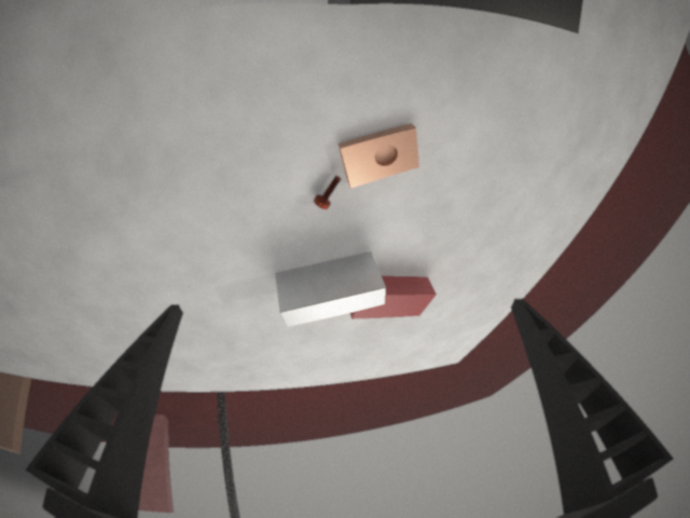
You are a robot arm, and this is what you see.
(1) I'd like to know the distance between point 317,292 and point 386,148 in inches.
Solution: 5.7
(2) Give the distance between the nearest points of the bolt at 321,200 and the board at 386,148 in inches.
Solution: 0.2
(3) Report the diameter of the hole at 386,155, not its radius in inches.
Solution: 0.8
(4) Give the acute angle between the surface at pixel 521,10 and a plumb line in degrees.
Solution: 89
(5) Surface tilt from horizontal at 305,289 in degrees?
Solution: 90
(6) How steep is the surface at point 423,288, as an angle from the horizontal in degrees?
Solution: 89
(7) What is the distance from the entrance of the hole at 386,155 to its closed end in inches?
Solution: 0.2
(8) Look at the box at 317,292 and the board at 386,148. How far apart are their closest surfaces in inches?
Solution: 3.5
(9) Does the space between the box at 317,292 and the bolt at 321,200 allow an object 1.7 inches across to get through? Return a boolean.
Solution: true
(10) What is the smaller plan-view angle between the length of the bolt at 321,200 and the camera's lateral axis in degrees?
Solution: 57
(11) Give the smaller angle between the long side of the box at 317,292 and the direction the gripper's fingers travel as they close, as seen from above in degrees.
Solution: 3
